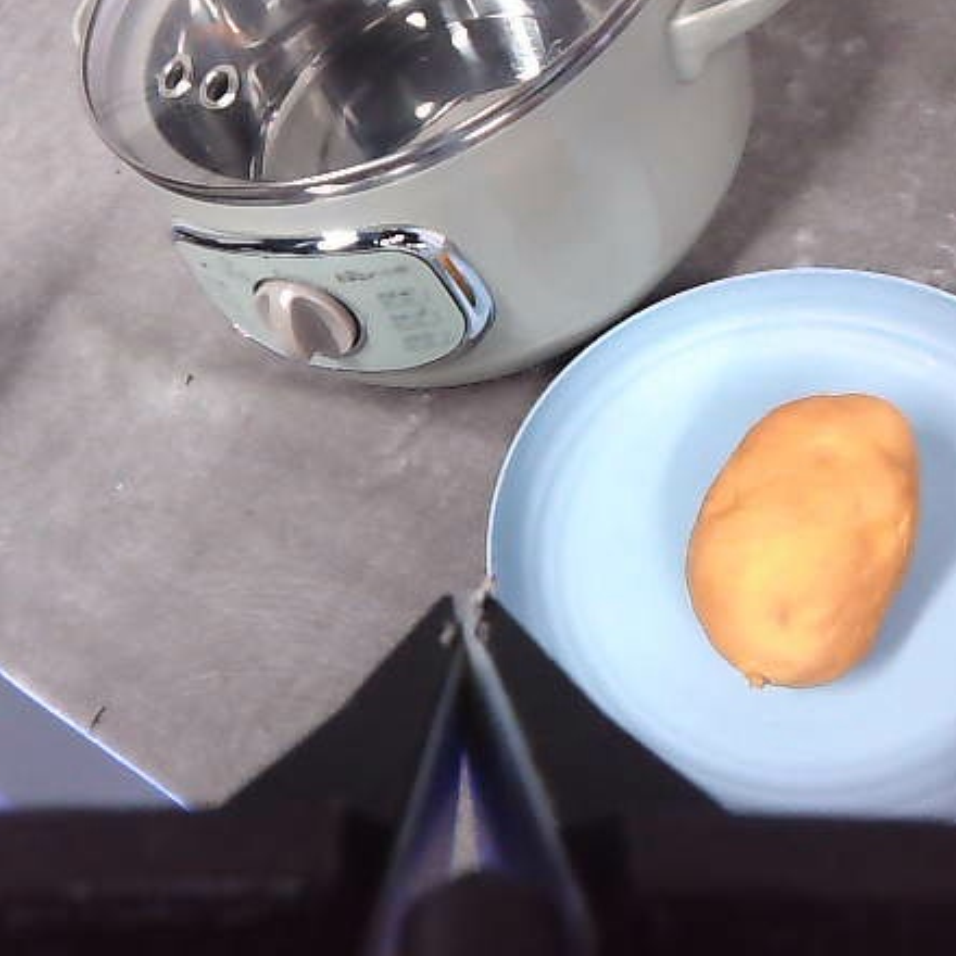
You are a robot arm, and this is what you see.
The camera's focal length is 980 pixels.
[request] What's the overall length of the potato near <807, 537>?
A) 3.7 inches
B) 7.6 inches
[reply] A)
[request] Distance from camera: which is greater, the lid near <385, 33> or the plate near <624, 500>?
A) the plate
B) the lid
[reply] B)
